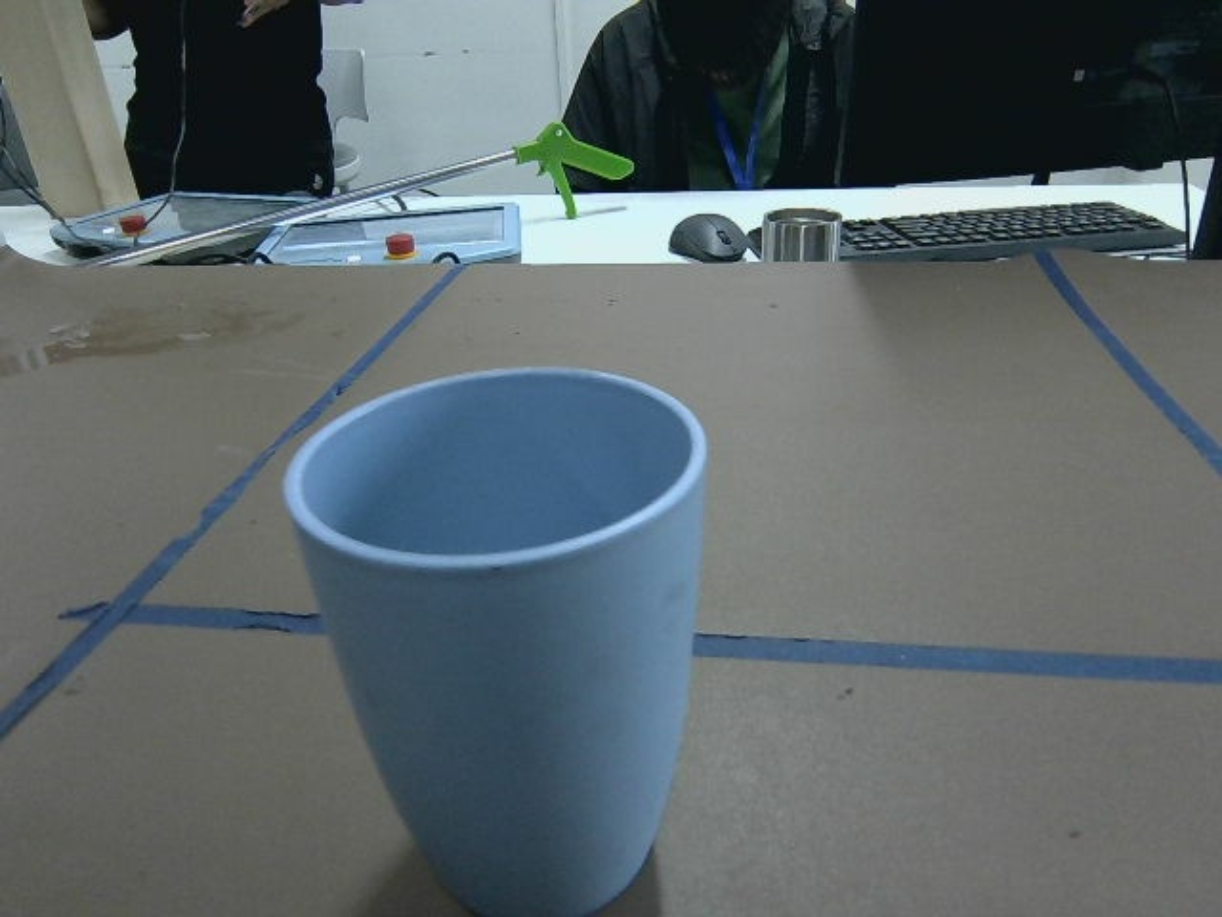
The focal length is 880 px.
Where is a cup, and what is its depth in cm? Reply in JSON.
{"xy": [499, 524], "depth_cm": 21.1}
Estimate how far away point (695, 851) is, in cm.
21.1
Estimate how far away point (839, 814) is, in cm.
21.8
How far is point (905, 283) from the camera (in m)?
0.568
